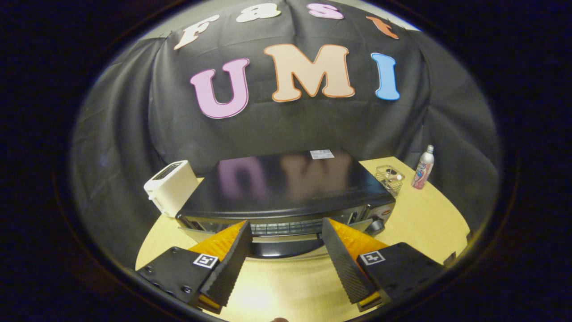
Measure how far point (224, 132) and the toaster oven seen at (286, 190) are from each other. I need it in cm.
52.5 cm
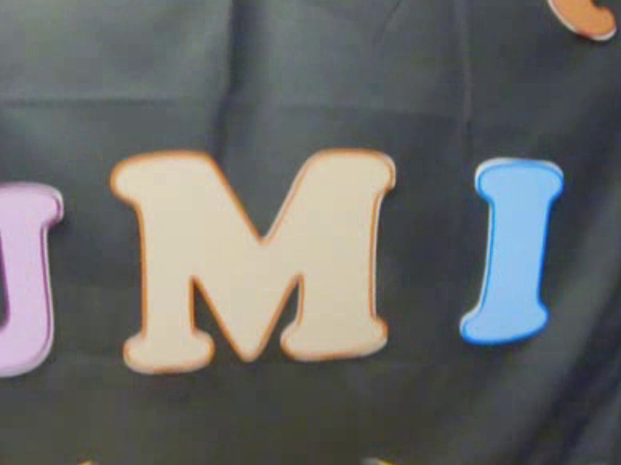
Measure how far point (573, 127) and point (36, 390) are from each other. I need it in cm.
95.7 cm
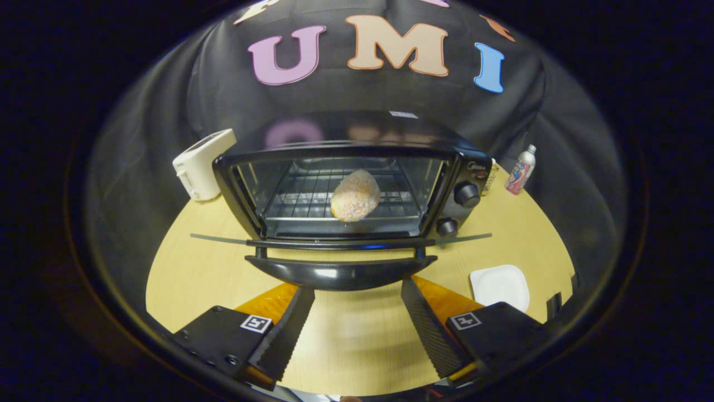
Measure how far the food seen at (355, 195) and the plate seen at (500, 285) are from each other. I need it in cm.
30.8 cm
